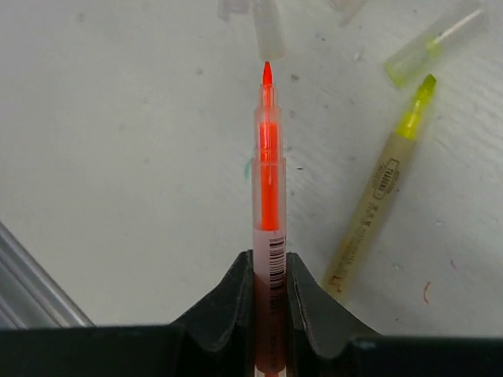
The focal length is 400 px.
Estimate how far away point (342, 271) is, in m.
0.18
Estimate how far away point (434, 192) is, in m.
0.16
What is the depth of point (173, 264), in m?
0.21
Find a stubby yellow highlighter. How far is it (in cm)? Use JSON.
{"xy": [382, 189], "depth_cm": 16.9}
